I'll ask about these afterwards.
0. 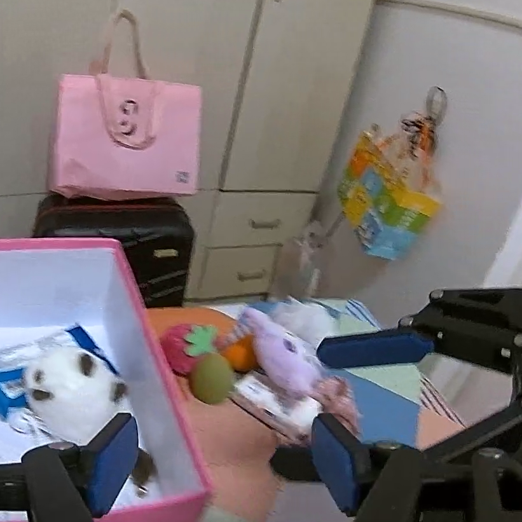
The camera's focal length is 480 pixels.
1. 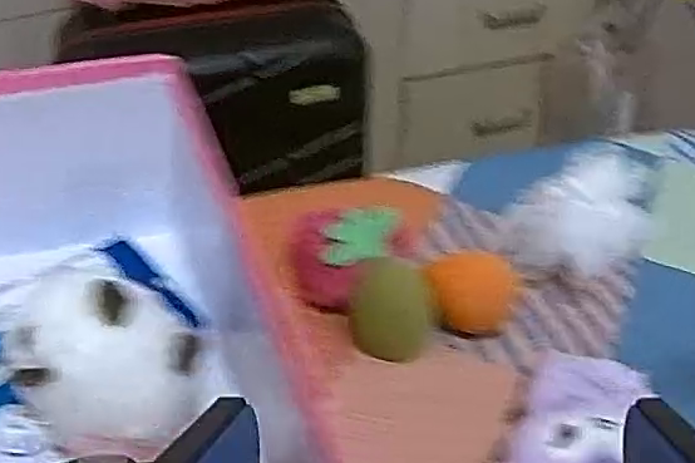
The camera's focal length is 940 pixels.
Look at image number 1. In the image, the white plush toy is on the right.
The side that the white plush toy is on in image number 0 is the left.
